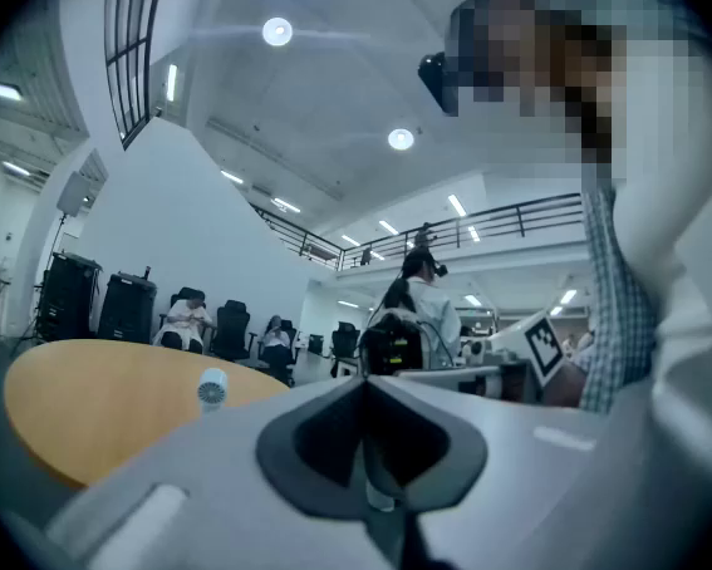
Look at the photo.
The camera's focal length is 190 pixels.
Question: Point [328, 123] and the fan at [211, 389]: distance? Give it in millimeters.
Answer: 5204

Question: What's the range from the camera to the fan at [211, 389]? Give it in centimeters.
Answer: 29.5

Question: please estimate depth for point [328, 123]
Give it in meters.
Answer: 3.593

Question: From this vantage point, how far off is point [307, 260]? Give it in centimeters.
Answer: 531.0

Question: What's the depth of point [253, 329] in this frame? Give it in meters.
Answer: 2.727

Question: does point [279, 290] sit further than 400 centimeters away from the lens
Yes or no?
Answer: No

